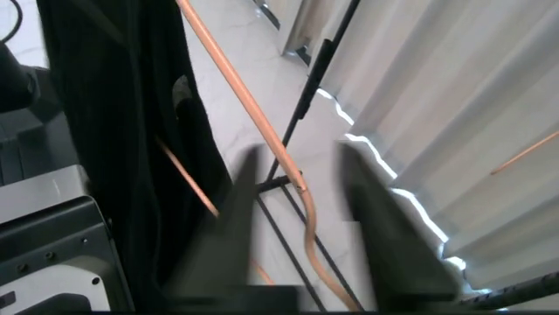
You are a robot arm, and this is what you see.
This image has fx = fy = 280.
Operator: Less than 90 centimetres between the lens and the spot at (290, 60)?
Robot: no
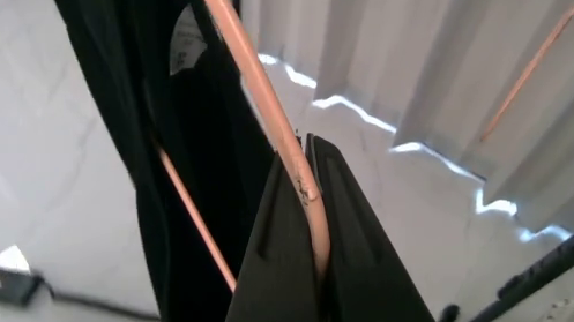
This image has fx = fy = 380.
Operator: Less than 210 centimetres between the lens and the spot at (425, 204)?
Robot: yes
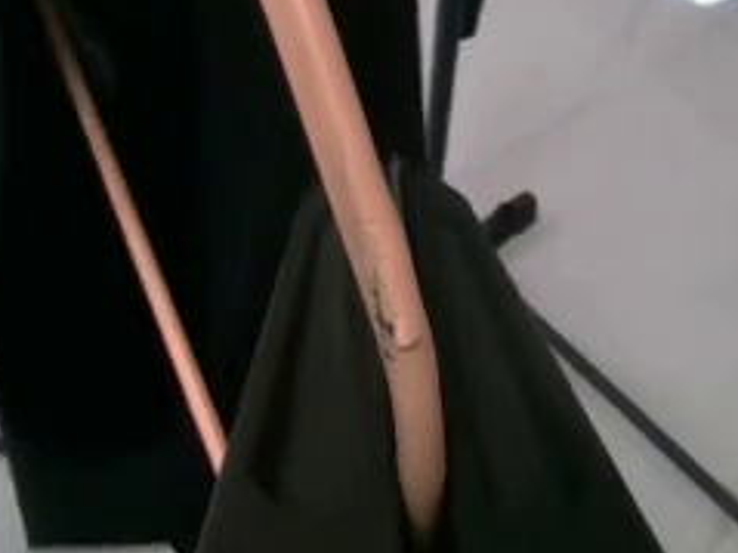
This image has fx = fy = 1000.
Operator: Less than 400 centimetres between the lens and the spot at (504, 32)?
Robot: yes
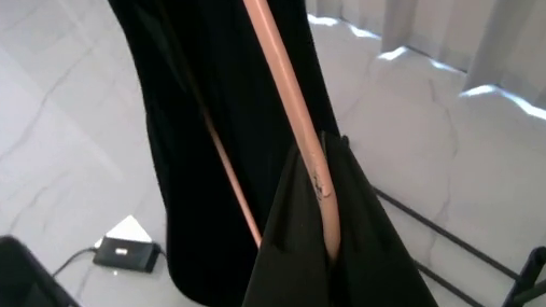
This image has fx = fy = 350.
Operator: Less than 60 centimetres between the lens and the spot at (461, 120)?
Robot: no
